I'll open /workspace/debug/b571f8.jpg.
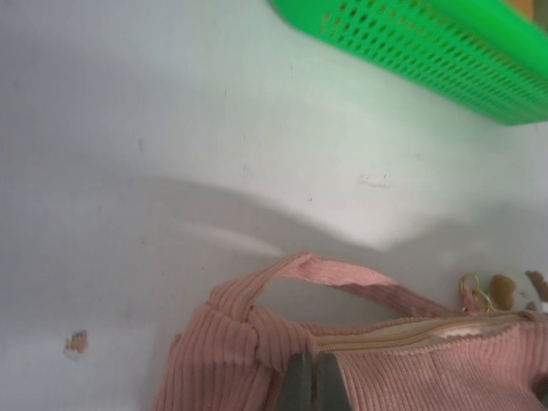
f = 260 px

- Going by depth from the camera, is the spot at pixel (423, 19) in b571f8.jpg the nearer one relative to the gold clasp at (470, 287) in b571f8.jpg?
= Yes
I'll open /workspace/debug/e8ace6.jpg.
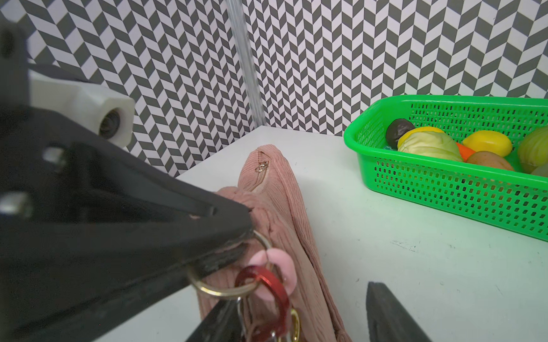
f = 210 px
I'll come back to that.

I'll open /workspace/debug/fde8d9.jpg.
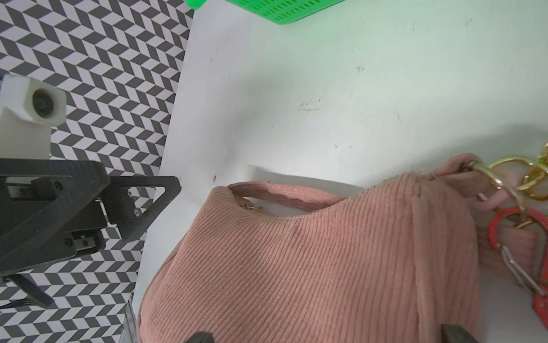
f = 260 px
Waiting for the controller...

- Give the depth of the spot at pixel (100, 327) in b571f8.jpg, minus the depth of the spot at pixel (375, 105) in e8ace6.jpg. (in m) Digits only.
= -0.304
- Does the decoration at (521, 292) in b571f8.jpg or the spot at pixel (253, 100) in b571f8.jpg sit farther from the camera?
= decoration at (521, 292) in b571f8.jpg
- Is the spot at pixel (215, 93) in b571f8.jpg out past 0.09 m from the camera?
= Yes
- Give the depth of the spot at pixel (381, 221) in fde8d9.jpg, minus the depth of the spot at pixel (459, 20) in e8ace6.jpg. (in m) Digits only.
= -0.236
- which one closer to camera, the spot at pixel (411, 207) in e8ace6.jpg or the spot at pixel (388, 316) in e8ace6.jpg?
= spot at pixel (388, 316) in e8ace6.jpg
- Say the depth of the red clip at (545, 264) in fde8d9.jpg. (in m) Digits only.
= 0.089
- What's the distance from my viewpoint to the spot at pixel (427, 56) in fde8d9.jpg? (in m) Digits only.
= 0.154
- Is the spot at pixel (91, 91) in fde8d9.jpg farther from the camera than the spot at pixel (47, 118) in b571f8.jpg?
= Yes
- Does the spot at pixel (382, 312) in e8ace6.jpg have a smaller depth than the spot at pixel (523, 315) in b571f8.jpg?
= Yes
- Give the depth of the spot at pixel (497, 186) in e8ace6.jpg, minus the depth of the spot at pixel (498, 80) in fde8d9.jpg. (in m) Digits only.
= 0.111
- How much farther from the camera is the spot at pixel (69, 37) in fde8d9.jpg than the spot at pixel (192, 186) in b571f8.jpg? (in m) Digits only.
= 0.409
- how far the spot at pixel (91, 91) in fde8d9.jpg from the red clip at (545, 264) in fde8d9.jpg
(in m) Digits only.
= 0.717
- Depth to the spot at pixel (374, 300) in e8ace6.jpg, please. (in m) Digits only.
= 0.079
